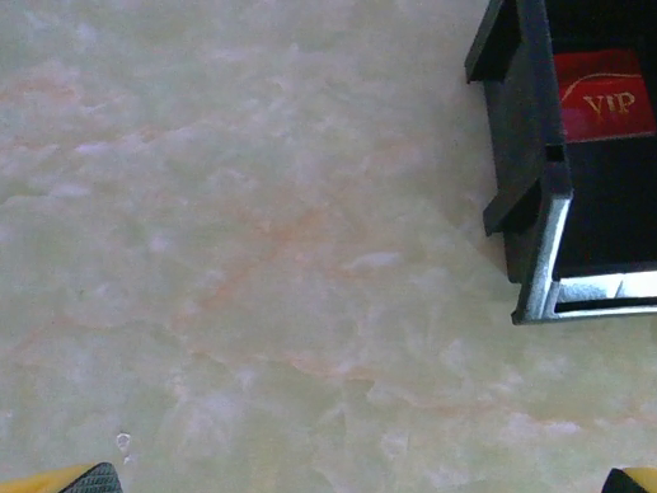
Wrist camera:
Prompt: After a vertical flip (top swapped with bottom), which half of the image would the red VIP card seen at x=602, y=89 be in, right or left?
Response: Right.

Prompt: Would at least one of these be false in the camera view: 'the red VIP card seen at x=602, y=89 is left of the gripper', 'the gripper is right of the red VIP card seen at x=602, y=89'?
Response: Yes.

